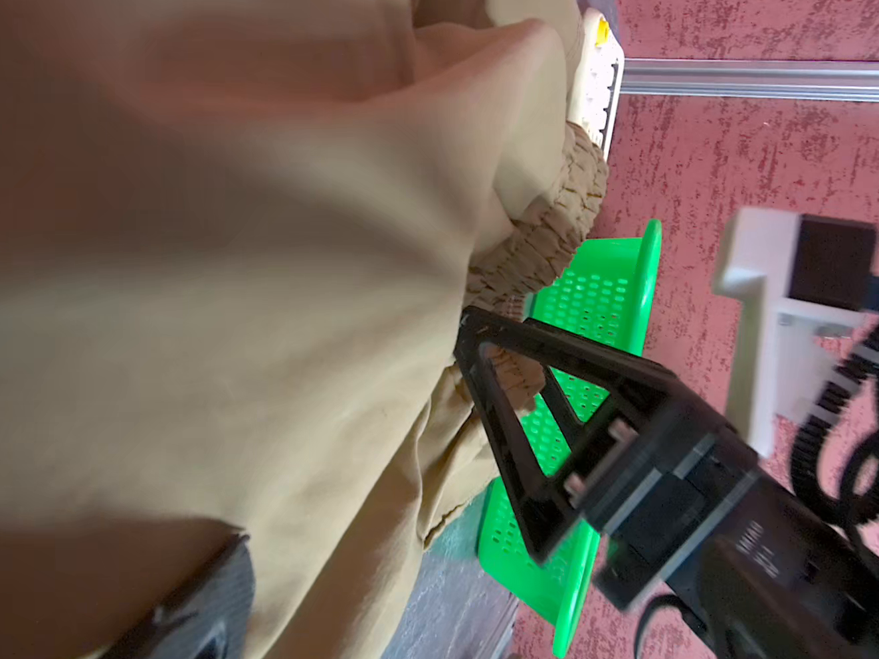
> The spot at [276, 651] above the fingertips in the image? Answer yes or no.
No.
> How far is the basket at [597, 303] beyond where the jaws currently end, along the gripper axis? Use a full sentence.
The fingertips would come level with the basket at [597, 303] after a forward move of 11.7 inches.
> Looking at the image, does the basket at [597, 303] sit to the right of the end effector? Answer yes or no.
Yes.
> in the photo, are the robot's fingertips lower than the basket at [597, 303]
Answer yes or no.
Yes.
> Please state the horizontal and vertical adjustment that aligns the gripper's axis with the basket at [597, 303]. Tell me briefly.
Move the gripper 4.5 inches right and 3.5 inches down.
